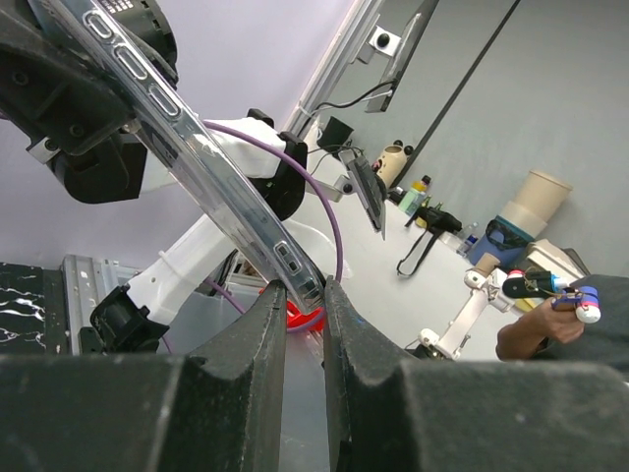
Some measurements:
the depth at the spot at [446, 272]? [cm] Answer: Approx. 231.0cm
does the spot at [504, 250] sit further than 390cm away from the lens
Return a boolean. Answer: False
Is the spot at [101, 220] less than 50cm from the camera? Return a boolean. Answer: False
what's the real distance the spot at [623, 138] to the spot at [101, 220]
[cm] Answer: Approx. 254.3cm
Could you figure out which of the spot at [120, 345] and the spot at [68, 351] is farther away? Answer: The spot at [68, 351]
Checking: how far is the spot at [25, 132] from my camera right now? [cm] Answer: Approx. 18.9cm
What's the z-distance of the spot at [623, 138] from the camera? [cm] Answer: Approx. 205.9cm
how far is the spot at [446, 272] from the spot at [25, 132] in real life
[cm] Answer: Approx. 234.9cm
